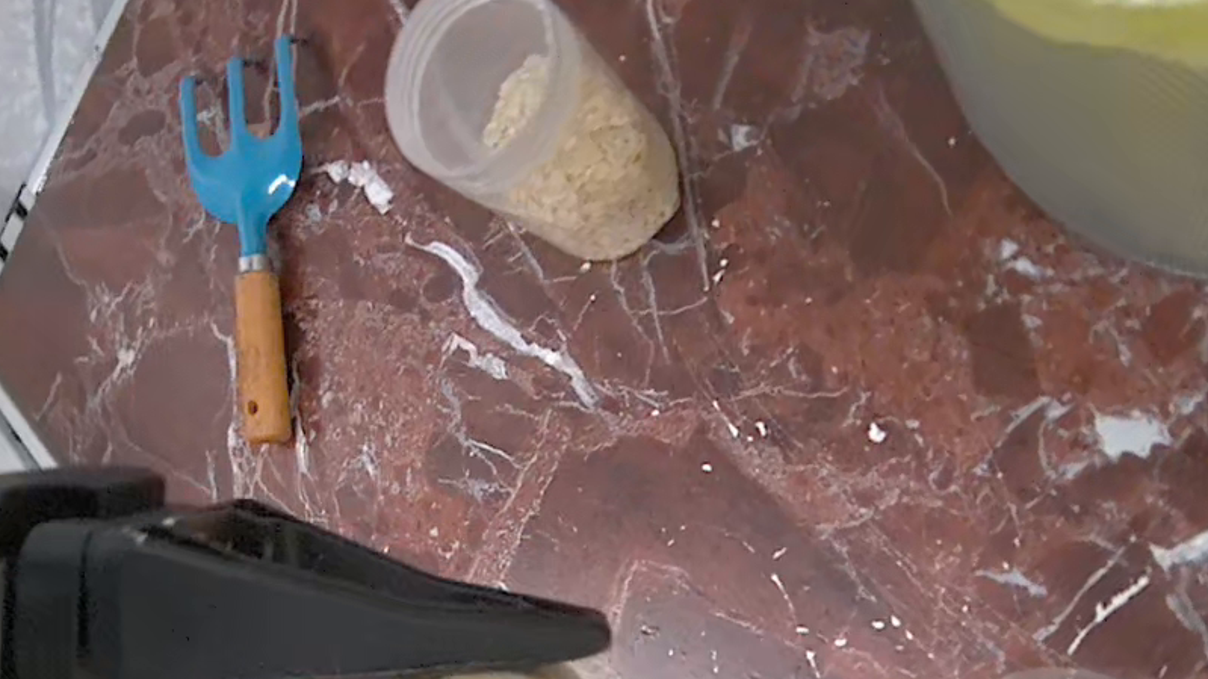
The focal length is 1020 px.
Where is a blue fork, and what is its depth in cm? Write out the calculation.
Location: (244, 180)
Endpoints: (235, 60), (263, 443)
Size in the image = sqrt((263 - 235)^2 + (443 - 60)^2) = 384 px
Real size ≈ 18.3 cm
Depth = focal length * real size / size in the image = 1020 * 18.3 / 384 = 48.6 cm
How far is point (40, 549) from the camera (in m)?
0.14
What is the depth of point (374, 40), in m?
0.51
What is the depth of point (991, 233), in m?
0.36
